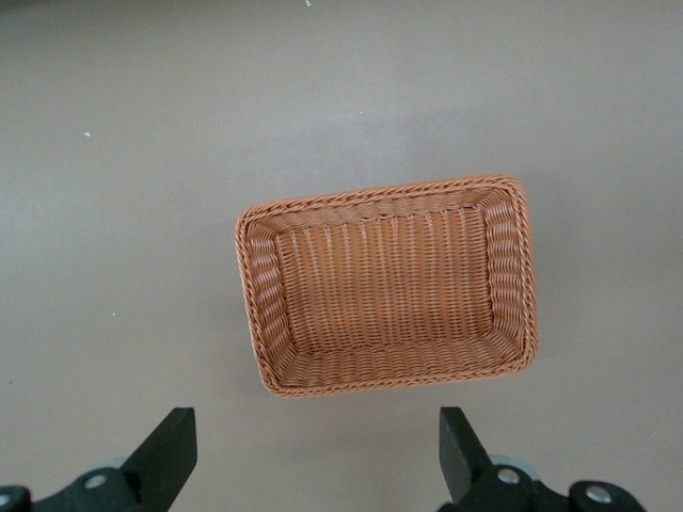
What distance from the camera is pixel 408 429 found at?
0.588m

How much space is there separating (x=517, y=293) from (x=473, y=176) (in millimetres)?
153

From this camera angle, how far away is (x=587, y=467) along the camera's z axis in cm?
59.0

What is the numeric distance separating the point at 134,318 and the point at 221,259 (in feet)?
0.506

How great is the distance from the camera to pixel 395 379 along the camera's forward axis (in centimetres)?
51.0

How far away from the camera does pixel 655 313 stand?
0.554 m

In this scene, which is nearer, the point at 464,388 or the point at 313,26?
the point at 313,26

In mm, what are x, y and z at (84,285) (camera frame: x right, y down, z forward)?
(-367, 35, 579)

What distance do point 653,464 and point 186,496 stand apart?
2.246 ft

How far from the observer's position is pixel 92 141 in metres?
0.548

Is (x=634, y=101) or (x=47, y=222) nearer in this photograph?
(x=634, y=101)

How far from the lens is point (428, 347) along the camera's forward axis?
0.557m

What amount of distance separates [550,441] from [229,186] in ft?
1.880

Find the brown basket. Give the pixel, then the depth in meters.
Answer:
(255,299), 0.499 meters

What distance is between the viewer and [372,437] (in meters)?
0.592

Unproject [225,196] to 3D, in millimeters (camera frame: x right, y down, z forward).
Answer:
(-159, -85, 552)

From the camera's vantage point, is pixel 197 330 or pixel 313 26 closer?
pixel 313 26

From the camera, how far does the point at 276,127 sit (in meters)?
0.536
